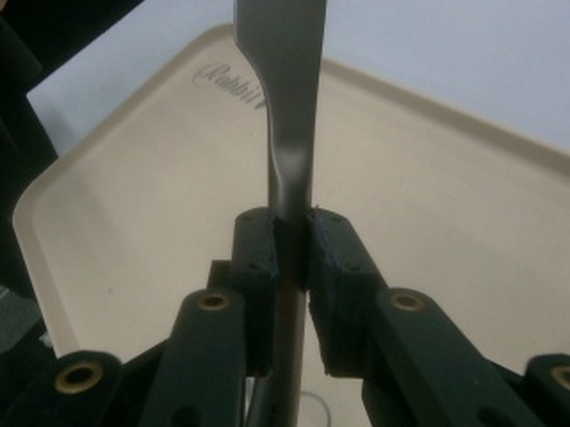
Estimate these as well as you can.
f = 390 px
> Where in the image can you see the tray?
[447, 232]
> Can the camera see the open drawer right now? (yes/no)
No.
